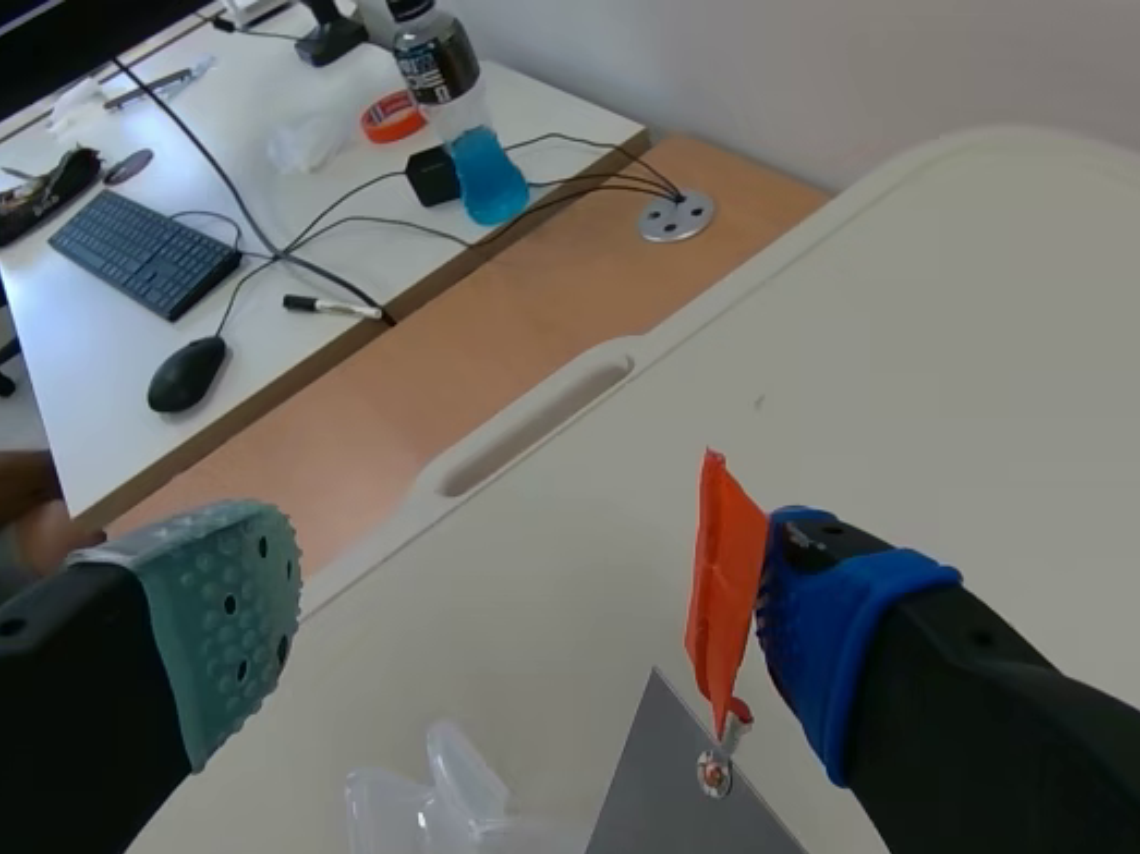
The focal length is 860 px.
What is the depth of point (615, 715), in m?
0.281
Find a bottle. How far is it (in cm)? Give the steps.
Pixel: (432, 53)
Edge pixels: (427, 119), (482, 96)
Size in pixels = √((482 − 427)² + (119 − 96)²) = 60 px
Physical size ≈ 5.6 cm
Distance = focal length × physical size ÷ size in pixels = 860 × 5.6 ÷ 60 = 80.3 cm
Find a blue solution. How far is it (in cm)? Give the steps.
Pixel: (491, 184)
Edge pixels: (464, 132), (508, 219)
Size in pixels = √((508 − 464)² + (219 − 132)²) = 97 px
Physical size ≈ 9.2 cm
Distance = focal length × physical size ÷ size in pixels = 860 × 9.2 ÷ 97 = 81.6 cm
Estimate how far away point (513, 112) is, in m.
1.008
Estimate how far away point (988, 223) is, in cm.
36.3
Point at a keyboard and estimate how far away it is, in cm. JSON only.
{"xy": [162, 262], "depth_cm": 101.7}
